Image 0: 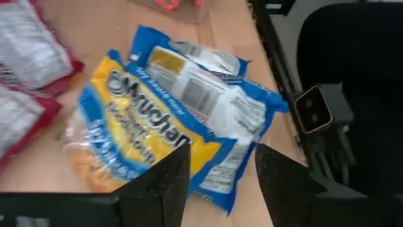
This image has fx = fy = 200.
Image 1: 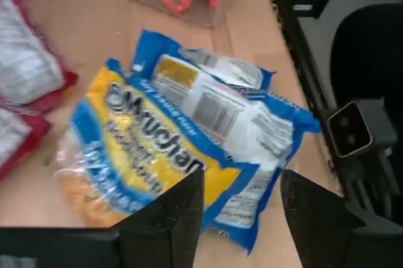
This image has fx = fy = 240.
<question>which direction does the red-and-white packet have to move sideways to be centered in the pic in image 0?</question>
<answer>right</answer>
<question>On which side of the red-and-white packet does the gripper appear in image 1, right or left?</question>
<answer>right</answer>
